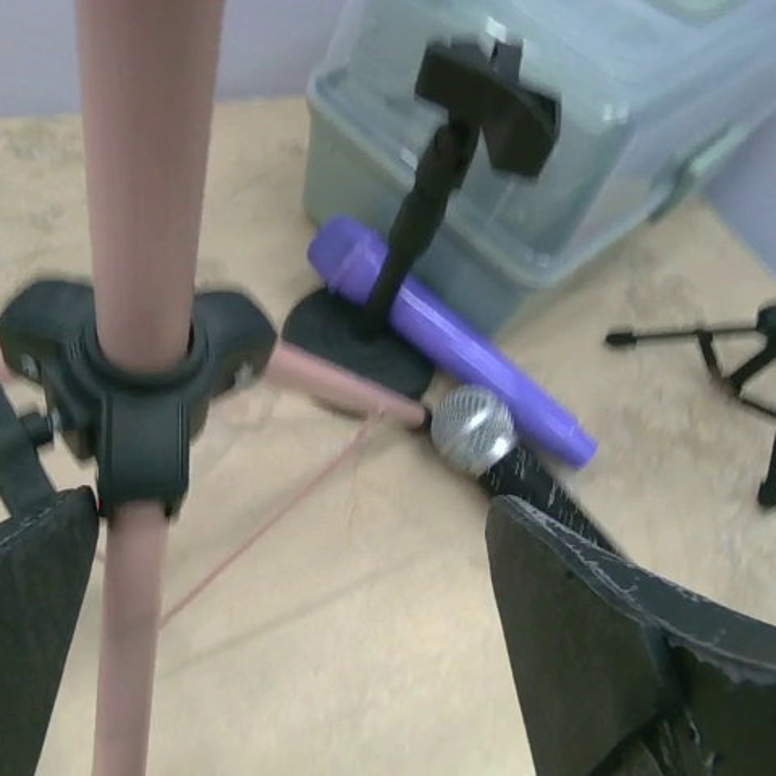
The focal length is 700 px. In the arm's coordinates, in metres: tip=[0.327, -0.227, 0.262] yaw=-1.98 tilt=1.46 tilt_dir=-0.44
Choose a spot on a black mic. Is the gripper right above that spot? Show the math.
Black mic: pixel (476, 443)
Going straight down, the gripper lands at: (201, 722)
Gap right in the image ≈ 0.148 m
Gap up in the image ≈ 0.156 m
Image right, in the arm's axes = (cos(yaw), sin(yaw)) = (cos(-1.98), sin(-1.98)) = (-0.398, -0.917)
Image up, in the arm's axes = (-sin(yaw), cos(yaw)) = (0.917, -0.398)
Move = gap right * image right + gap up * image up = 0.148 * (-0.398, -0.917) + 0.156 * (0.917, -0.398) = (0.084, -0.198) m
New position = tip + move = (0.327, -0.227) + (0.084, -0.198) = (0.411, -0.425) m
Length of the move = sqrt(0.084^2 + (-0.198)^2) = 0.215 m
Lined up (within 0.02 m)? 0.215 >= 0.02, so no
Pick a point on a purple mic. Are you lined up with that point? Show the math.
Purple mic: pixel (348, 249)
Going straight down, the gripper lands at: (201, 722)
Gap right in the image ≈ 0.064 m
Gap up in the image ≈ 0.278 m
Image right, in the arm's axes = (cos(yaw), sin(yaw)) = (cos(-1.98), sin(-1.98)) = (-0.398, -0.917)
Image up, in the arm's axes = (-sin(yaw), cos(yaw)) = (0.917, -0.398)
Move = gap right * image right + gap up * image up = 0.064 * (-0.398, -0.917) + 0.278 * (0.917, -0.398) = (0.229, -0.169) m
New position = tip + move = (0.327, -0.227) + (0.229, -0.169) = (0.556, -0.396) m
Length of the move = sqrt(0.229^2 + (-0.169)^2) = 0.285 m
Lined up (within 0.02 m)? 0.285 >= 0.02, so no
